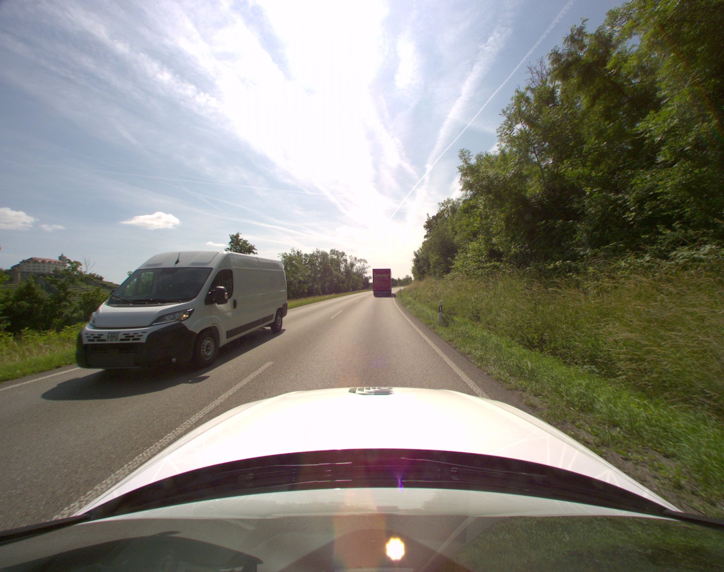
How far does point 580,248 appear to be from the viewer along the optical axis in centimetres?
942

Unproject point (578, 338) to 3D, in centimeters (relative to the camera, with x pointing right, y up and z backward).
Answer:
(407, -102, -521)

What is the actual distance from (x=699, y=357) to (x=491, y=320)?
573 cm

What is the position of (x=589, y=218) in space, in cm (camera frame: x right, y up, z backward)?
(698, 204, -851)

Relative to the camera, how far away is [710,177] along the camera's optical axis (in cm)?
574

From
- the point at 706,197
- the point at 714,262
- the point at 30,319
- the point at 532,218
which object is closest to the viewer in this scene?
the point at 714,262

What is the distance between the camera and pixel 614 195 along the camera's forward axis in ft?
25.3

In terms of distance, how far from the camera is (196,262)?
23.6ft

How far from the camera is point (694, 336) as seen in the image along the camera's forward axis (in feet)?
11.9

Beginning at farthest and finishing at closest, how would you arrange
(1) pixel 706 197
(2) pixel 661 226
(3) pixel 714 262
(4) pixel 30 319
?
1. (4) pixel 30 319
2. (2) pixel 661 226
3. (1) pixel 706 197
4. (3) pixel 714 262

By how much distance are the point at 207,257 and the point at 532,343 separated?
8.61 metres

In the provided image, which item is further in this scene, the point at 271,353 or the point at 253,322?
the point at 253,322

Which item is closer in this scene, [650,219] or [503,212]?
[650,219]

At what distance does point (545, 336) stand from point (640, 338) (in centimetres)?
225

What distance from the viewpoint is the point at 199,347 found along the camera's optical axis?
5.62m

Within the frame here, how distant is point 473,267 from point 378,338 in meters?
10.7

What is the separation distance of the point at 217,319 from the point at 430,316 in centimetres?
977

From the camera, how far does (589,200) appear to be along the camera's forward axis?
902 centimetres

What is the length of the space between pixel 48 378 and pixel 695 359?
10208 mm

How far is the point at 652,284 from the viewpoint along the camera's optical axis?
5248mm

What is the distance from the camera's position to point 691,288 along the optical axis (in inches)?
177

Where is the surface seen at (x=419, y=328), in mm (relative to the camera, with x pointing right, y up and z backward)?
(1890, -1555, -9786)

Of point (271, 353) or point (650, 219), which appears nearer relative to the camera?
point (271, 353)
